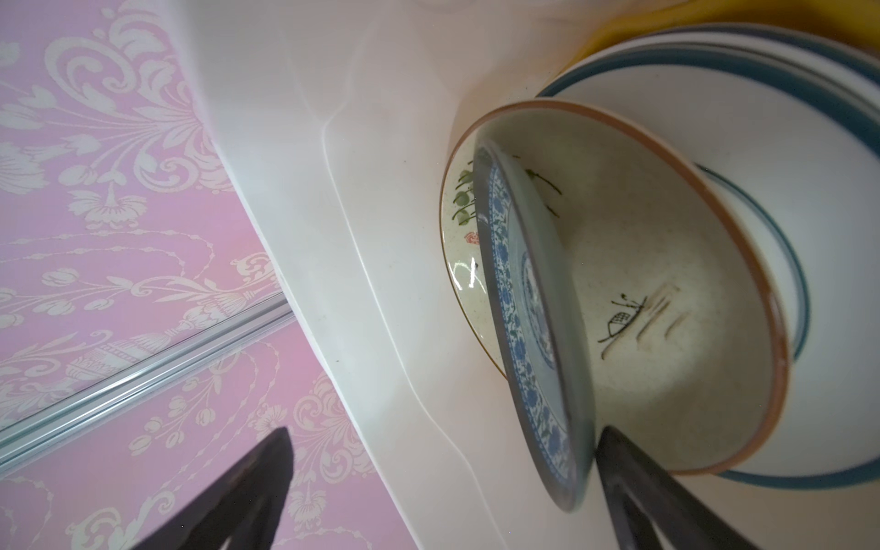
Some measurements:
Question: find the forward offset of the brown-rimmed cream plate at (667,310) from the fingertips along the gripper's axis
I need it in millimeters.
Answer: 43 mm

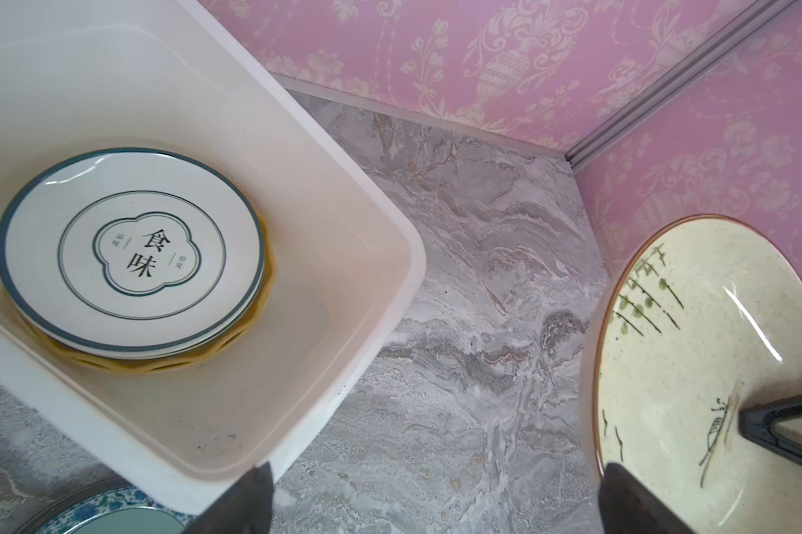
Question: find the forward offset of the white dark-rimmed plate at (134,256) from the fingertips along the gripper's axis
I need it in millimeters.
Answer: 235 mm

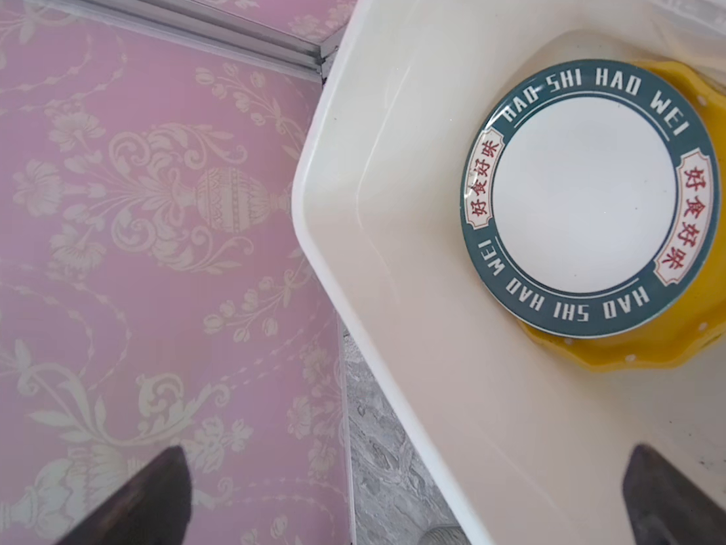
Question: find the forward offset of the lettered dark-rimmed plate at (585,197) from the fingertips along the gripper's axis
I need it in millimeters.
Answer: 227 mm

